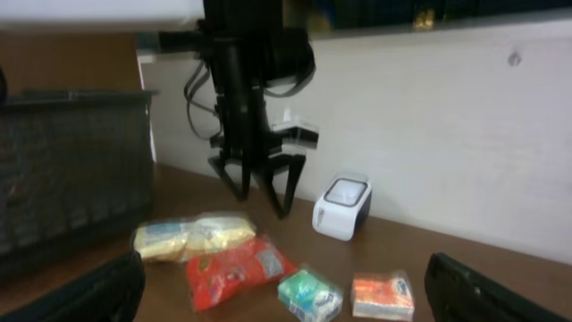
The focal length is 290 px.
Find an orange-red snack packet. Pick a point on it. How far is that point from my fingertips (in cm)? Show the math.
Where the fingertips would meet: pixel (282, 266), depth ≈ 9.5 cm
Orange-red snack packet: pixel (227, 272), depth ≈ 41.4 cm
Forward = object depth - fingertip depth = 41.4 - 9.5 = 31.9 cm
Right of the fingertips ≈ -8.0 cm
Down from the fingertips ≈ 12.6 cm
Straight-line distance = √(forward² + right² + down²) = √(31.9² + (-8.0)² + 12.6²) = 35.2 cm
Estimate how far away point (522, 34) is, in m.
0.459
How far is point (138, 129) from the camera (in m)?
0.579
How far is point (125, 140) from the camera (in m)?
0.562
